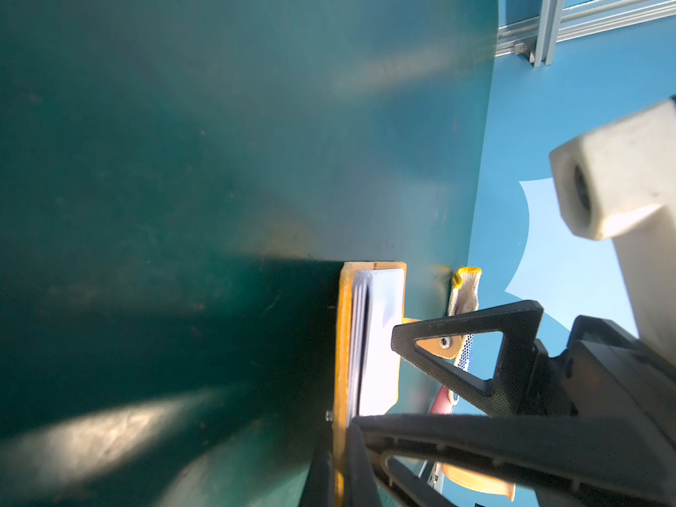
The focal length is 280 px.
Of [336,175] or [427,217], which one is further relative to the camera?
[427,217]

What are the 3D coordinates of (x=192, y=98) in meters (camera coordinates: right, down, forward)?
(-0.036, -0.035, 0.074)

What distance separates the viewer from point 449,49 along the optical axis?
0.950 ft

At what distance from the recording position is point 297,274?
11.4cm

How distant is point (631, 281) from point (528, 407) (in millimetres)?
82

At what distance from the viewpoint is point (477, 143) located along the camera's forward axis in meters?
0.522

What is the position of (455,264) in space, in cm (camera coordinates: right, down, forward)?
(19.1, 1.9, 46.4)

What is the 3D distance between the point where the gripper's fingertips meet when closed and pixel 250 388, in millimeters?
33

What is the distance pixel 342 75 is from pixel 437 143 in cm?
18.2

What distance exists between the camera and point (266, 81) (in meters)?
0.094

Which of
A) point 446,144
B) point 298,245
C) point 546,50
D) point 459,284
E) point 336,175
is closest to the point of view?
point 298,245

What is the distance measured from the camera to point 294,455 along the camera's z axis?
12.1 cm

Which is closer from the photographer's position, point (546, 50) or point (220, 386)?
point (220, 386)

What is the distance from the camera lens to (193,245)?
0.075m

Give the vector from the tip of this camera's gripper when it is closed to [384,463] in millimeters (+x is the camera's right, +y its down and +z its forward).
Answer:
(17, 5, 0)

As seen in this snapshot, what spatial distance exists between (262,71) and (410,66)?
145 mm

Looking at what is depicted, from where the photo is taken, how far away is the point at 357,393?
13.2 cm

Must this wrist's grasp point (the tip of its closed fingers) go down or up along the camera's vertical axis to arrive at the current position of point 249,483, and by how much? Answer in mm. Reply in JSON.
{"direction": "down", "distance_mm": 19}

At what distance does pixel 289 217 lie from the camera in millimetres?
107

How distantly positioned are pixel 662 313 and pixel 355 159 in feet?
0.409

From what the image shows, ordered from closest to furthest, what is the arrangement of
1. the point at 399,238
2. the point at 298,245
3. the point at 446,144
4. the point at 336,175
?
the point at 298,245 → the point at 336,175 → the point at 399,238 → the point at 446,144

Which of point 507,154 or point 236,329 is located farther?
point 507,154

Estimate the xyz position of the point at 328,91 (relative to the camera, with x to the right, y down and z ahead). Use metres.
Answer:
(-0.004, -0.062, 0.124)

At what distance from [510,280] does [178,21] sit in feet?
2.238

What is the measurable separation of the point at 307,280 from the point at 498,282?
24.33 inches

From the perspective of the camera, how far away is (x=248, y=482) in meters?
0.097

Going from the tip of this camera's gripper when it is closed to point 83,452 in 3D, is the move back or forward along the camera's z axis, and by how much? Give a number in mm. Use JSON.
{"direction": "back", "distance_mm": 33}
